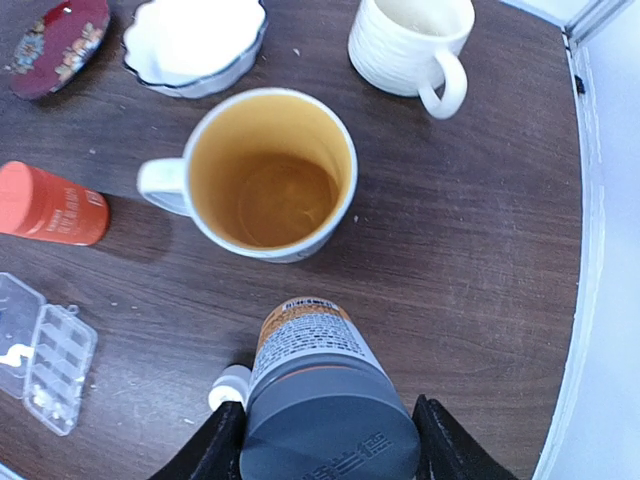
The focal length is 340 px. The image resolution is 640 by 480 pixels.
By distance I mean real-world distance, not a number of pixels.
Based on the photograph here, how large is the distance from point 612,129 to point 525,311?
10.33 inches

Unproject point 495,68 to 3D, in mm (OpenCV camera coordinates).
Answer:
(186, -184, 306)

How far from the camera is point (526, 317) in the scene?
0.918 feet

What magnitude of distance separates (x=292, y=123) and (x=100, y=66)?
0.274 meters

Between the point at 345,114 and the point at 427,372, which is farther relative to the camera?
the point at 345,114

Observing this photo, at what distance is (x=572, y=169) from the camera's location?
300 millimetres

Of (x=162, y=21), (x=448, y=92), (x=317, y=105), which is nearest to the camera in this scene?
(x=317, y=105)

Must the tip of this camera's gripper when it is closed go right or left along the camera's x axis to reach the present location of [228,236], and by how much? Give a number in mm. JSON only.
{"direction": "left", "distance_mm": 53}

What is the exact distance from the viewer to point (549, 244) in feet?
0.946

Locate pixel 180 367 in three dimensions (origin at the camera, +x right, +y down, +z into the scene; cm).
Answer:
(-12.5, 11.3, 26.0)

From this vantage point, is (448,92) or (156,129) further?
(156,129)

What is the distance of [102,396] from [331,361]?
291mm

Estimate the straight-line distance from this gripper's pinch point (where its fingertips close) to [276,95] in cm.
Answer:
15.1

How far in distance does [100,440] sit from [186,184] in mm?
293

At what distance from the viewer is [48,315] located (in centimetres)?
24.5

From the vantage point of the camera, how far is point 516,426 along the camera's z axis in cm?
26.8

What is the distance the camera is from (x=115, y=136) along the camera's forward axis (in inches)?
10.96

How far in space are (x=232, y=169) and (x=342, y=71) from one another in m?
0.154

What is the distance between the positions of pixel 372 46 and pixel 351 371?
0.251 meters

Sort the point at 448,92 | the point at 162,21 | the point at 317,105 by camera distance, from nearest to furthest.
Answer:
the point at 317,105
the point at 448,92
the point at 162,21

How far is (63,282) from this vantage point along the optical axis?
26.1cm

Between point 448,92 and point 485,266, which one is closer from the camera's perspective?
point 448,92

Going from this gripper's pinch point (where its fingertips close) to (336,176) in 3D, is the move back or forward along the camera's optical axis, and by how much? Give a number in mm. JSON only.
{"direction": "forward", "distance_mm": 120}

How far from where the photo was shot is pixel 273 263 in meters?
0.274

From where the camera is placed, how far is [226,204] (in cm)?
23.0

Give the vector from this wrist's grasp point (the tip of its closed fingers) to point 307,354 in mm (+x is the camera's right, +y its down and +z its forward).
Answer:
(-7, -19, 7)

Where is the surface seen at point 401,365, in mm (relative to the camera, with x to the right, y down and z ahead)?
(65, 109, 270)
